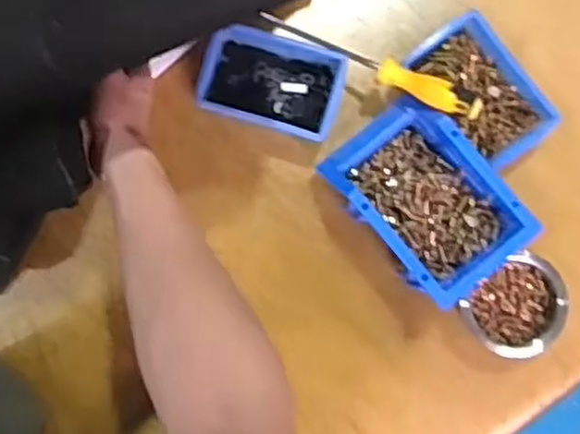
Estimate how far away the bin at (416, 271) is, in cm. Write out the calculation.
Edge pixels: (367, 124), (492, 273)
Real size across the line of sight ≈ 19.8 cm
Size in pixels = √((492 - 367)² + (273 - 124)²) = 194 px
Focal length ≈ 740 px
Distance = focal length × real size / size in pixels = 740 × 19.8 / 194 = 75.5 cm
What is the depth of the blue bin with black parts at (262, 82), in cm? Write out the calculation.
Edge pixels: (202, 59), (341, 101)
Real size across the line of sight ≈ 15.1 cm
Size in pixels = √((341 - 202)² + (101 - 59)²) = 145 px
Distance = focal length × real size / size in pixels = 740 × 15.1 / 145 = 77.1 cm
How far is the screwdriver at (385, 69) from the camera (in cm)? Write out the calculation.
Edge pixels: (259, 15), (482, 103)
Real size across the line of sight ≈ 24.7 cm
Size in pixels = √((482 - 259)² + (103 - 15)²) = 240 px
Distance = focal length × real size / size in pixels = 740 × 24.7 / 240 = 76.2 cm
